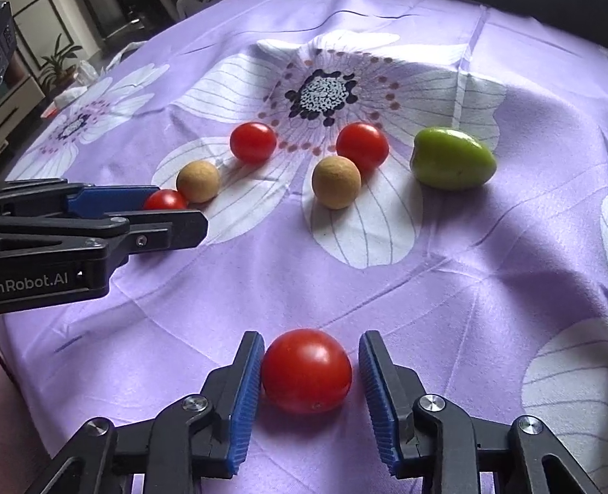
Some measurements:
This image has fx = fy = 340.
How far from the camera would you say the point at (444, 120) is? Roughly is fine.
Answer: Roughly 0.18 m from the viewpoint.
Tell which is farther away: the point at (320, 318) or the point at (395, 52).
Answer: It's the point at (395, 52).
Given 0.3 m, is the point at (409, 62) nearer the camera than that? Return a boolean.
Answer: true
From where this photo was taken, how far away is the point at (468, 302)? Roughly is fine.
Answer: The point at (468, 302) sits about 0.12 m away.
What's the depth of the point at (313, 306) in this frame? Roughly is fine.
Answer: It's about 0.14 m away.
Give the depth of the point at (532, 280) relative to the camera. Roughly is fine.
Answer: 0.11 m from the camera.
